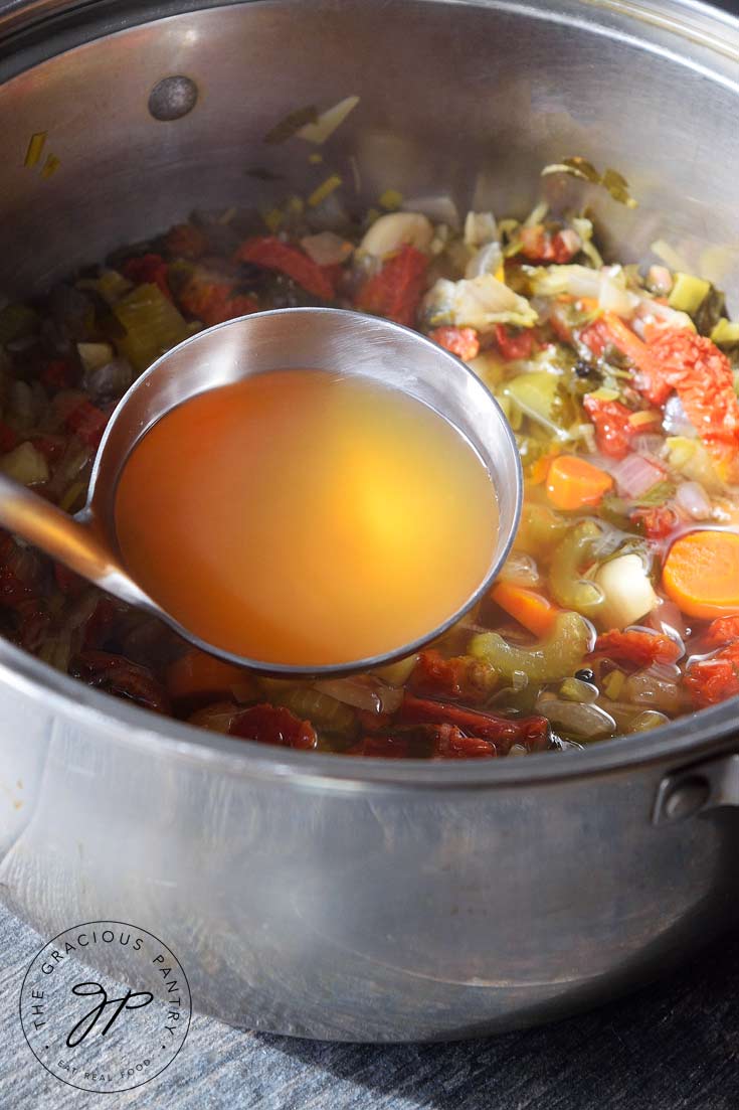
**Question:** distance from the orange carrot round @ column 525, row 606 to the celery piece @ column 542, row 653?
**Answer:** 0.016 m

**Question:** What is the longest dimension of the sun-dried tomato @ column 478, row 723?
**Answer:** 0.035 m

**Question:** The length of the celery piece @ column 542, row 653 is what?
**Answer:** 0.027 m

